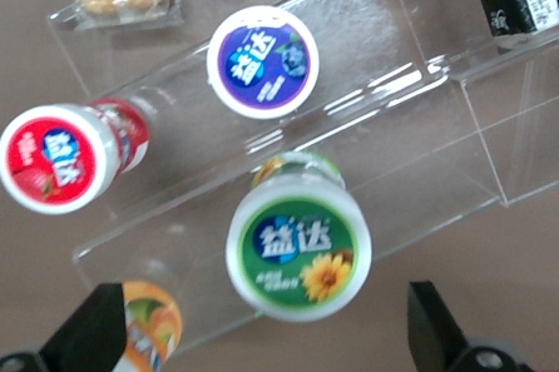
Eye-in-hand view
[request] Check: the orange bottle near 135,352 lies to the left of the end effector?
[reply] Yes.
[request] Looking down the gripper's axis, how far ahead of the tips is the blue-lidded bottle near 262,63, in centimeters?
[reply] I'd say 9.2 cm.
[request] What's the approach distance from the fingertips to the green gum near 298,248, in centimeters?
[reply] 2.6 cm ahead.
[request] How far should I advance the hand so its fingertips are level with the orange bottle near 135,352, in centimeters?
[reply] 5.1 cm in the pointing direction.
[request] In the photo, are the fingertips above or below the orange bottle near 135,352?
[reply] In the photo, the fingertips are above the orange bottle near 135,352.
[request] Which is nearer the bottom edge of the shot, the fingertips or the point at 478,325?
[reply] The point at 478,325 is nearer the bottom of the shot than the fingertips.
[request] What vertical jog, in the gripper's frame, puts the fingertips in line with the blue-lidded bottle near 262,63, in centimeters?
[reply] It's 7.0 cm up in the gripper's frame.
